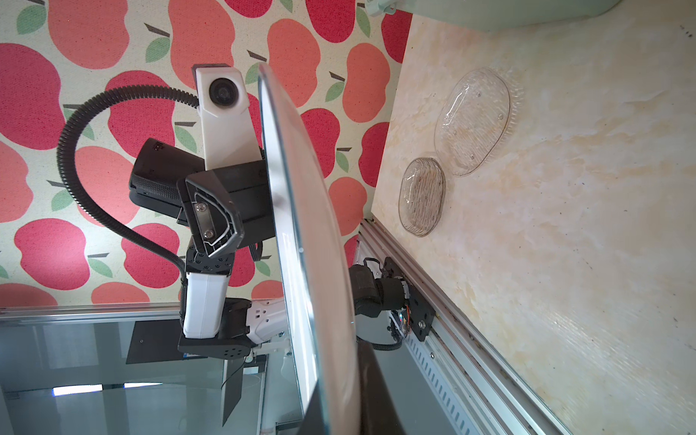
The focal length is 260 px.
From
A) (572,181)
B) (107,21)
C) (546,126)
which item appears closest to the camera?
(572,181)

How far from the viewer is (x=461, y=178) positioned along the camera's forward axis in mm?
420

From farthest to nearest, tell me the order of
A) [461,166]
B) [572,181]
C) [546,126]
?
1. [461,166]
2. [546,126]
3. [572,181]

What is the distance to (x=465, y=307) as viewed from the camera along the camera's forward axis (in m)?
0.40

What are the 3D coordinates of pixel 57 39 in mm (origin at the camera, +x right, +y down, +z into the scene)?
(-574, -330, 496)

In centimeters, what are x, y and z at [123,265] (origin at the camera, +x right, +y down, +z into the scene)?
(-59.4, 11.9, 68.1)

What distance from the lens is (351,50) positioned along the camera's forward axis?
659mm

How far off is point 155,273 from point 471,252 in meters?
0.80

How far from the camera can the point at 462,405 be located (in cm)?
39.5

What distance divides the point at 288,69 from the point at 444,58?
14.71 inches

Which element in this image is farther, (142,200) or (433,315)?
(433,315)

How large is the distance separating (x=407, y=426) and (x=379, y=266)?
31.5cm

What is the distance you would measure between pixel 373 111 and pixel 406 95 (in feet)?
0.45

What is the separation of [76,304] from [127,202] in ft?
1.01

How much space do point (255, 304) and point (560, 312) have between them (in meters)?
0.48

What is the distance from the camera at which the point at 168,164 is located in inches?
10.27

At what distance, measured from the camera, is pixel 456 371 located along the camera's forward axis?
412 millimetres

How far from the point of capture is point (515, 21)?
0.31 metres

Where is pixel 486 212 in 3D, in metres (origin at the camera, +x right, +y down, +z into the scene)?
(0.203, -0.008, 0.373)

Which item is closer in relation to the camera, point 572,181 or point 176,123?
point 572,181

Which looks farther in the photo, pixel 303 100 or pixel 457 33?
pixel 303 100

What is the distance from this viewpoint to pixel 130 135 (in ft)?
1.92

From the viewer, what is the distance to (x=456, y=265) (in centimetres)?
42.3
